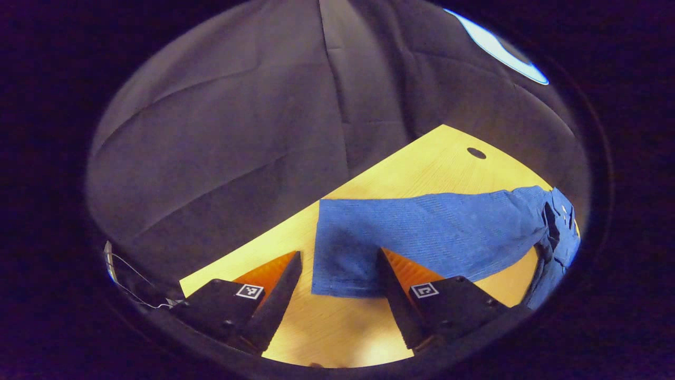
**Tell me how far into the scene pixel 258,159 sits, measured from the camera. In inches, please.**
18.9 inches.

**Work out how far pixel 251,290 is from the camera's viewpoint. In inches, please.**
2.9 inches.

**Pixel 470,265 or pixel 378,107: which one is nearer the camera?**
Pixel 470,265.

**How far off is pixel 355,284 from whoever took this picture (inches)?**
5.1 inches.

**At what distance from the camera does pixel 337,124 appear (inches)?**
21.2 inches.

**What is the depth value of pixel 318,141 (inches)?**
21.6 inches.

